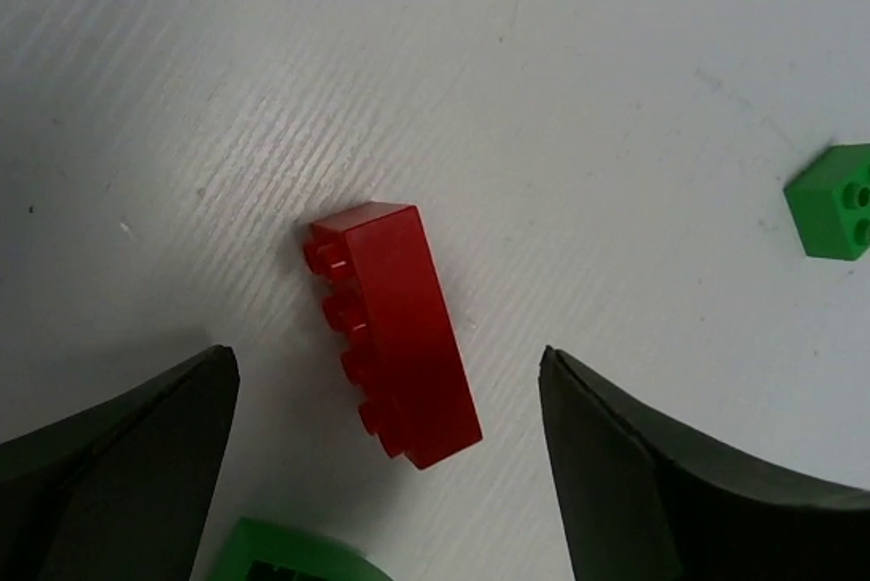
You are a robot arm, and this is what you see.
> For the green lego at pixel column 845, row 199 to end up at the red lego at pixel column 371, row 250, does it shift right or left?
Left
> camera-relative depth of the red lego at pixel column 371, row 250 versus the green lego at pixel column 845, row 199: closer or farther?
Closer
